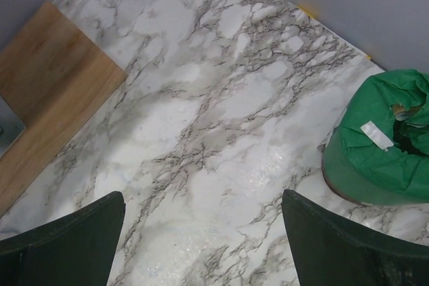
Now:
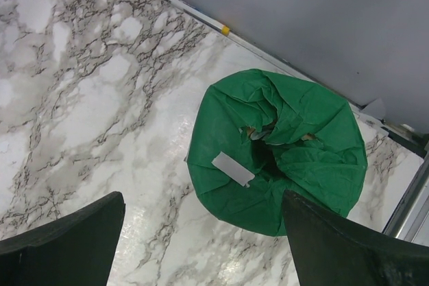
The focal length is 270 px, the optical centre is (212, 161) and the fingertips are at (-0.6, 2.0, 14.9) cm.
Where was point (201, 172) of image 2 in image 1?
[349, 133]
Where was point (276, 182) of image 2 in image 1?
[410, 154]
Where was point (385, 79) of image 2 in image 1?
out of view
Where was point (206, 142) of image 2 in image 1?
[359, 112]
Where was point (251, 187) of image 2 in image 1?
[389, 152]
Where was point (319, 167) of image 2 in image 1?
out of view
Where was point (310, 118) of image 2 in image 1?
out of view
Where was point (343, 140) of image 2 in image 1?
out of view
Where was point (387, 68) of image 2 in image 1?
out of view
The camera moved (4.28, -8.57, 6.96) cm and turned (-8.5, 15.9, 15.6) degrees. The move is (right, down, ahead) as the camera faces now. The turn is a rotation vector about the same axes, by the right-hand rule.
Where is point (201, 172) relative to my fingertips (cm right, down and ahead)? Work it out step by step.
In image 1: (349, 133)
Lens distortion: small
Without the rotation = (349, 133) rotated by (8.5, -15.9, -15.6) degrees = (251, 72)
Parallax in y = 72 − 172 = -100 px
Pixels from centre = 72 − 161 = -89 px
Depth = (focal length × move down − pixels from centre × move ahead) / parallax = (270 × (-8.57) − (-89) × 6.96) / (-100) = (-2313.9 − (-619.44)) / (-100) = -1694.46 / (-100) = 16.9 cm
Right of the camera = (x − centre x) × depth / focal length = (201 − 212) × 16.9 / 270 = -0.7 cm
Down from the camera = (y − centre y) × depth / focal length = (172 − 161) × 16.9 / 270 = 0.7 cm
From the fingertips = (right, down, depth) − fingertips = (-0.7, 0.7, 16.9) − (-0.6, 2.0, 14.9) = (-0.1, -1.3, 2.0) cm
Would closing now pinch that exact spot? no
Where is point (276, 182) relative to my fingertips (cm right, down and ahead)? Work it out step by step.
In image 1: (410, 154)
Lens distortion: small
Without the rotation = (410, 154) rotated by (8.5, -15.9, -15.6) degrees = (304, 80)
Parallax in y = 80 − 182 = -102 px
Pixels from centre = 80 − 161 = -81 px
Depth = (focal length × move down − pixels from centre × move ahead) / parallax = (270 × (-8.57) − (-81) × 6.96) / (-102) = (-2313.9 − (-563.76)) / (-102) = -1750.14 / (-102) = 17.2 cm
Right of the camera = (x − centre x) × depth / focal length = (276 − 212) × 17.2 / 270 = 4.1 cm
Down from the camera = (y − centre y) × depth / focal length = (182 − 161) × 17.2 / 270 = 1.3 cm
From the fingertips = (right, down, depth) − fingertips = (4.1, 1.3, 17.2) − (-0.6, 2.0, 14.9) = (4.7, -0.7, 2.3) cm
Would closing now pinch that exact spot? no
